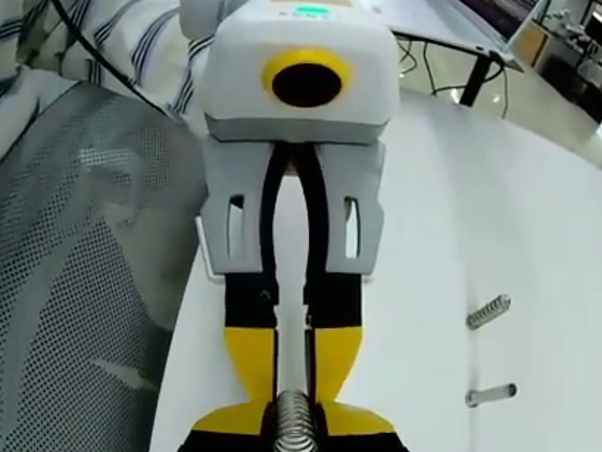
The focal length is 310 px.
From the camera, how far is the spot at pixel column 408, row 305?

~0.271 metres

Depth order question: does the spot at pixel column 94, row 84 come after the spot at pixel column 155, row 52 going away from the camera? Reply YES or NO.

YES

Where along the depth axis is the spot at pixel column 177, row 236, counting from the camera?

~0.298 metres

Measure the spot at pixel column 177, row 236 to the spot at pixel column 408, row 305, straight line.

~0.236 metres

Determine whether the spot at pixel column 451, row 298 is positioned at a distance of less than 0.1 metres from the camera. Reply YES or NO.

NO

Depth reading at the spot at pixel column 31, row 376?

~0.139 metres

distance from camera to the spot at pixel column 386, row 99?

~0.104 metres

